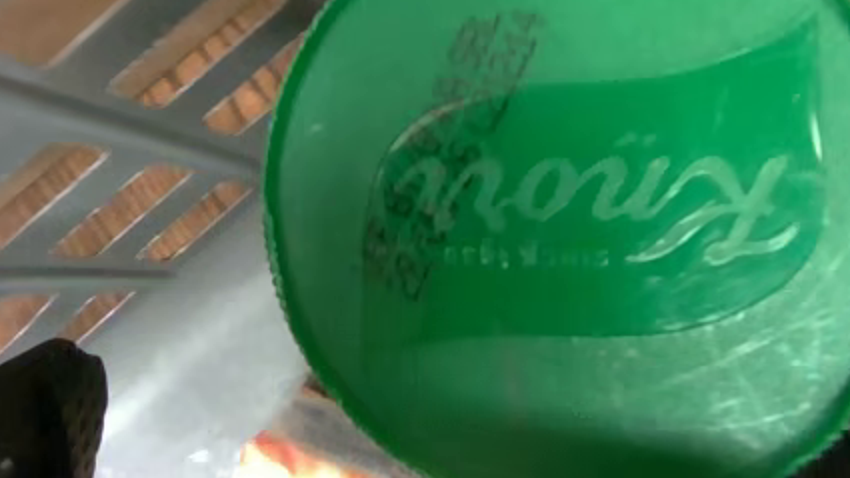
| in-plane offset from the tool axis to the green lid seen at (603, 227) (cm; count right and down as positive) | (2, -4) |
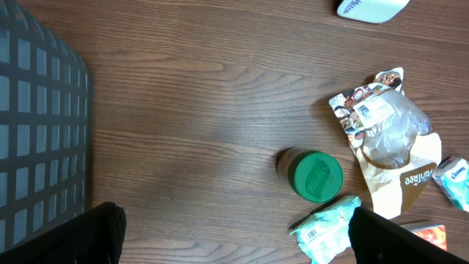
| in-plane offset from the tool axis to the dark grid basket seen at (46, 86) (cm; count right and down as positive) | (-18, -1) |
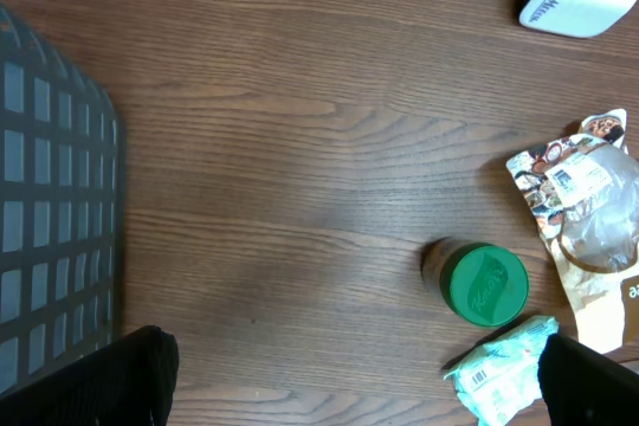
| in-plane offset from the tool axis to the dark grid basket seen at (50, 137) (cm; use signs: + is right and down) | (-18, -1) |
